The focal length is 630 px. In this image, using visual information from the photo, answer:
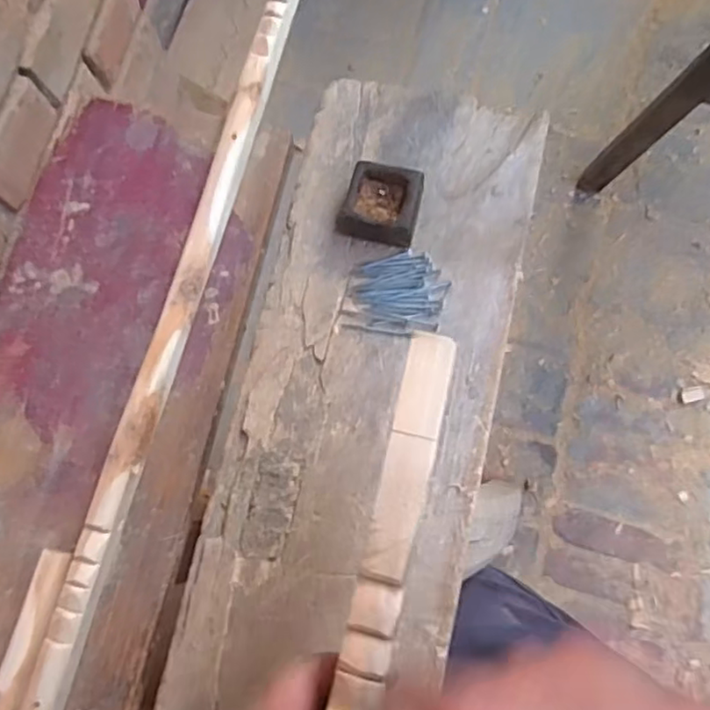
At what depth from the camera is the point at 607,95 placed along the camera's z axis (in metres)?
1.032

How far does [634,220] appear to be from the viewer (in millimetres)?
967

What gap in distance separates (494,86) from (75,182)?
0.767 metres

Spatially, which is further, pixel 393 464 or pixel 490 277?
pixel 490 277

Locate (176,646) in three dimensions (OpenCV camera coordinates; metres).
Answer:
(-0.111, 0.182, 0.381)

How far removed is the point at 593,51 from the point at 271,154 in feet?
2.575

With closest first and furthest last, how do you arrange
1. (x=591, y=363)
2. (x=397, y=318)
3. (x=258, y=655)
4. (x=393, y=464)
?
1. (x=393, y=464)
2. (x=258, y=655)
3. (x=397, y=318)
4. (x=591, y=363)

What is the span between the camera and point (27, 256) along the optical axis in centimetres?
46.2

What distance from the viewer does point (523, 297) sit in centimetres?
93.4

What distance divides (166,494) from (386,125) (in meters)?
0.303

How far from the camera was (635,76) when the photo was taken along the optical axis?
3.430 ft

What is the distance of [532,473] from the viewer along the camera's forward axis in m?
0.873

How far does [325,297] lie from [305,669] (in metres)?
0.243

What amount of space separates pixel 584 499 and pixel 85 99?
755 millimetres

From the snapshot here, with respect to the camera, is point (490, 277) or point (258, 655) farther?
point (490, 277)

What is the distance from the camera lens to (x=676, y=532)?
0.851m

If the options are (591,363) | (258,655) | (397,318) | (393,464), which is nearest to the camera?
(393,464)

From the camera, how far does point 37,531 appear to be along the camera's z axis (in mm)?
413

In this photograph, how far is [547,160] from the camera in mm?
1004

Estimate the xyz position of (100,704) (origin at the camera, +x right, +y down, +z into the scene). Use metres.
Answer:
(-0.162, 0.222, 0.385)

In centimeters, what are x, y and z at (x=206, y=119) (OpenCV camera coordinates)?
(-11.5, -17.9, 48.9)

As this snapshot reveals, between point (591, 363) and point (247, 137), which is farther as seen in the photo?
point (591, 363)

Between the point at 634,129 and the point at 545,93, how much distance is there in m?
0.239
